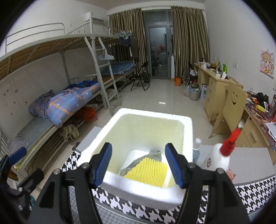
Need the closer of the foam box at (186,135) and the grey cloth at (155,152) to the camera.
[a] the foam box
[b] the grey cloth
=> a
Work out how far the surface at (92,73) is from the camera's viewpoint.
[a] 271 centimetres
[b] 573 centimetres
=> a
Compare the depth of the surface at (159,100) and the surface at (111,141); which is closer to the camera?
[a] the surface at (111,141)
[b] the surface at (159,100)
=> a
Roughly how far is the grey cloth at (155,152) from the foam box at (186,135) in the actual scene?
[a] 12 centimetres
[b] 9 centimetres
[c] 18 centimetres
[d] 26 centimetres
=> a
